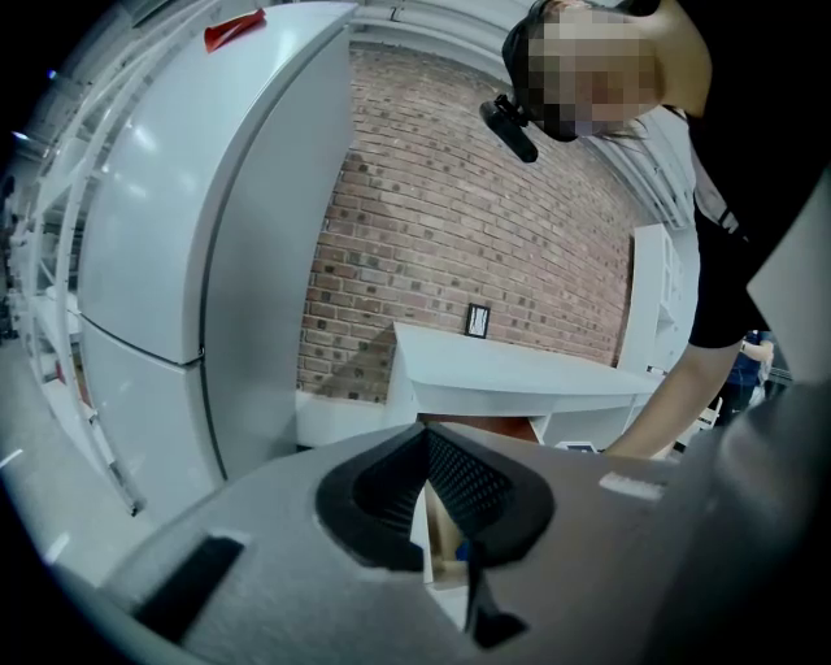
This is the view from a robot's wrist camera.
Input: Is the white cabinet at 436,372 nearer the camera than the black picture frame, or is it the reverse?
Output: The white cabinet.
